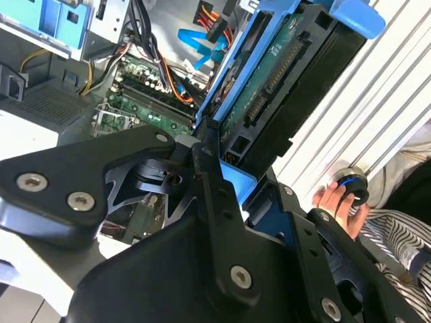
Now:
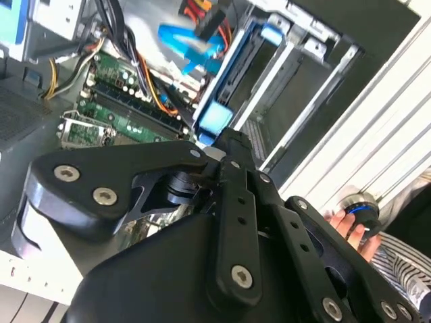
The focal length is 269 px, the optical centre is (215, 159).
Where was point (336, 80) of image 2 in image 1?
hidden
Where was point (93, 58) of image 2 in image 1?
[121, 59]
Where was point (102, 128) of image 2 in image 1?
[127, 118]
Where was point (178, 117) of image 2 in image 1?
[191, 105]
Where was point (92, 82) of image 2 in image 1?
[121, 79]
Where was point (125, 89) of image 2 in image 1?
[147, 84]
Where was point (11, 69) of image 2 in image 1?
[53, 72]
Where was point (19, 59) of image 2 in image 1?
[78, 60]
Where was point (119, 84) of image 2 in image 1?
[142, 79]
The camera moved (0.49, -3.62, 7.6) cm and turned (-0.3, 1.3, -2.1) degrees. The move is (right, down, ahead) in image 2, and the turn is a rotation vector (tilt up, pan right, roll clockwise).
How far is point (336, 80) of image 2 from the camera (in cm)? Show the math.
Match in image 1: hidden, so can't triangulate
Depth ≈ 21.0 cm
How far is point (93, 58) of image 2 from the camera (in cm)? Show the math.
Match in image 1: (121, 59)
Lens distortion: small
With the camera's turn undone = (121, 59) rotated by (0.3, -1.3, 2.1) degrees = (118, 53)
Shift in x = 118 − 93 = 25 px
Pixels from centre = 118 − 215 = -97 px
Depth = (focal length × move right − pixels from centre × move ahead) / shift = (269 × 0.49 − (-97) × 7.6) / 25 = (131.81 − (-737.2)) / 25 = 869.01 / 25 = 34.8 cm
